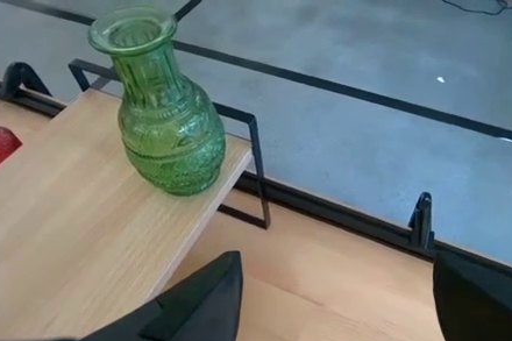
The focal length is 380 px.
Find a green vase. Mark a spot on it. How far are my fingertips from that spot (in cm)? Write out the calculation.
Where the fingertips would meet: pixel (337, 270), depth: about 10.9 cm
Green vase: pixel (171, 128), depth: about 25.2 cm
Forward = object depth - fingertip depth = 25.2 - 10.9 = 14.3 cm
Right of the fingertips: about -9.7 cm
Down from the fingertips: about -7.1 cm
Straight-line distance = sqrt(forward^2 + right^2 + down^2) = sqrt(14.3^2 + (-9.7)^2 + (-7.1)^2) = 18.7 cm
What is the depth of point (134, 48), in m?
0.208
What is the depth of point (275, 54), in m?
2.087
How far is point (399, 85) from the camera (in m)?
1.919
